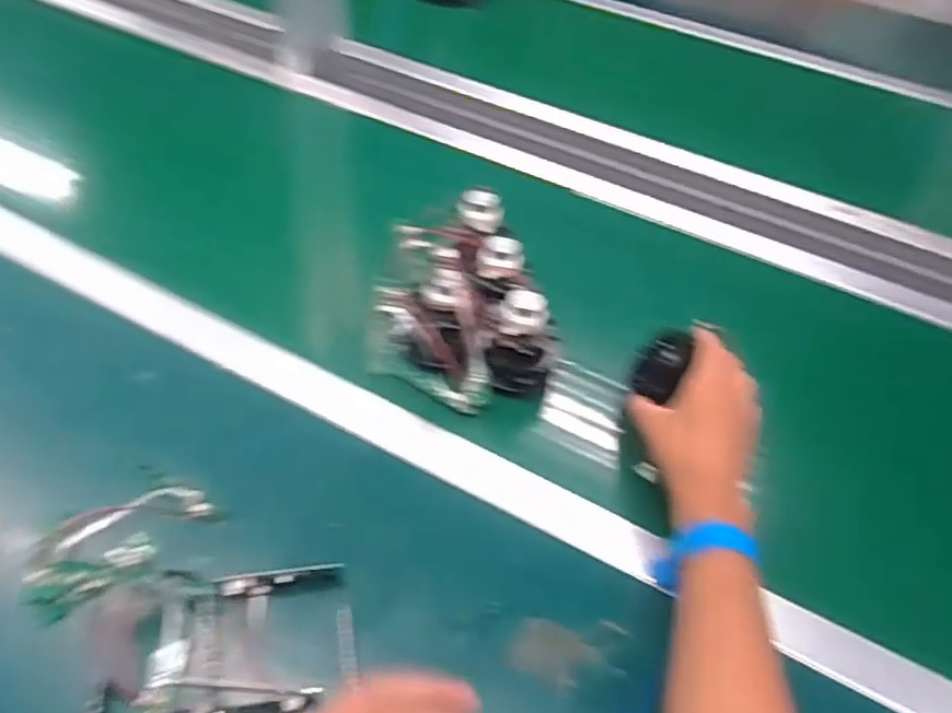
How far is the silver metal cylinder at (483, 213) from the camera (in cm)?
71.6
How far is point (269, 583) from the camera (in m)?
0.495
